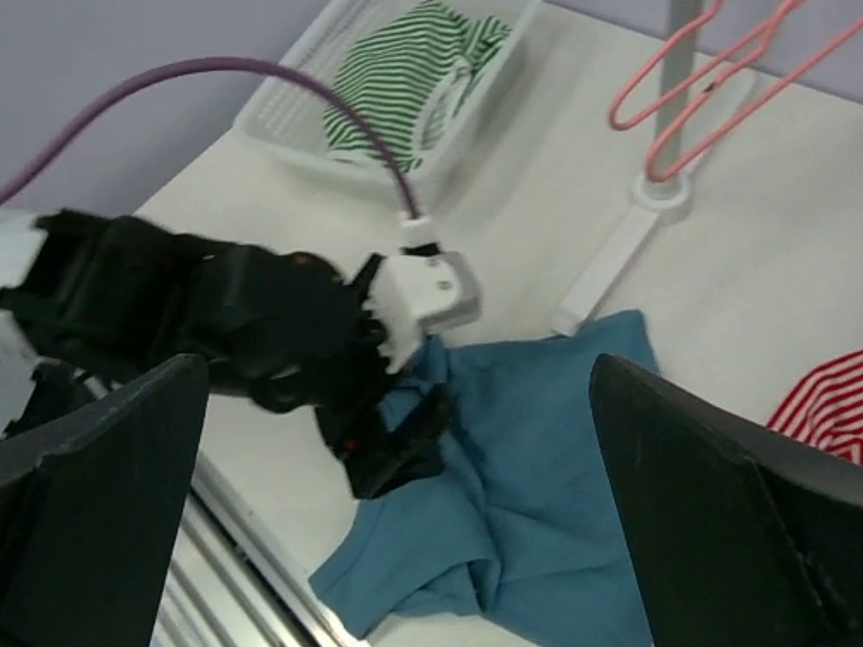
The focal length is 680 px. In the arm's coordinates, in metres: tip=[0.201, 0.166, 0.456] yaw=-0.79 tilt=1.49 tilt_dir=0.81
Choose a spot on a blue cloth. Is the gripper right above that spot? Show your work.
Blue cloth: pixel (511, 537)
Where the gripper would land: (557, 633)
Offset right in the image: about -0.026 m
Offset up in the image: about 0.068 m
Image right, in the arm's axes = (cos(yaw), sin(yaw)) = (cos(-0.79), sin(-0.79)) = (0.704, -0.710)
Image up, in the arm's axes = (-sin(yaw), cos(yaw)) = (0.710, 0.704)
Move = offset right * image right + offset up * image up = -0.026 * (0.704, -0.710) + 0.068 * (0.710, 0.704) = (0.030, 0.066) m
Target = tip + move = (0.201, 0.166) + (0.030, 0.066) = (0.231, 0.232) m
Distance to move = sqrt(0.030^2 + 0.066^2) = 0.072 m
Lined up (within 0.02 m)? 0.072 >= 0.02, so no
